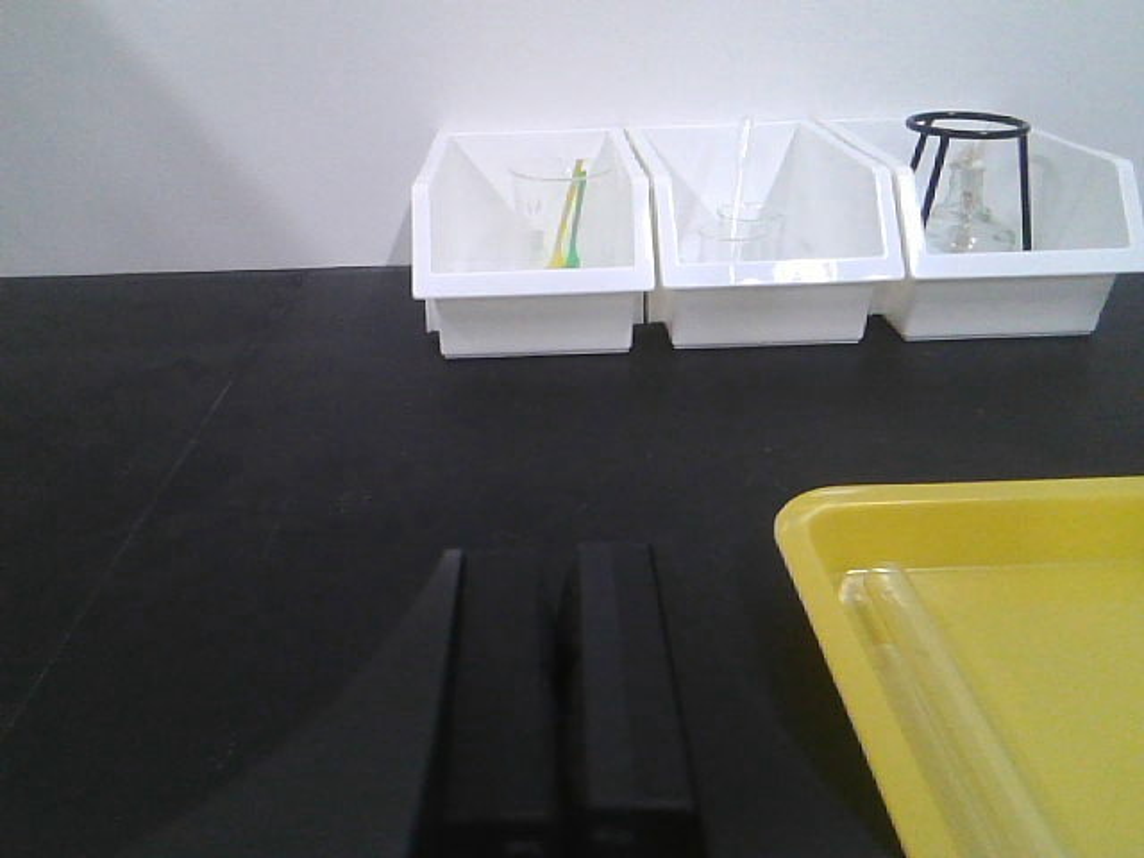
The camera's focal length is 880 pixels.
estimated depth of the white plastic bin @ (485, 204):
74 centimeters
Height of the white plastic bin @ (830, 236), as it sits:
11 centimeters
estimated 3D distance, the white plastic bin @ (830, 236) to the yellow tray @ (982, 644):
37 centimeters
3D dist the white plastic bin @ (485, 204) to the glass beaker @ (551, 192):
6 centimeters
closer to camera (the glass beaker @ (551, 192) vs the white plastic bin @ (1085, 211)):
The white plastic bin
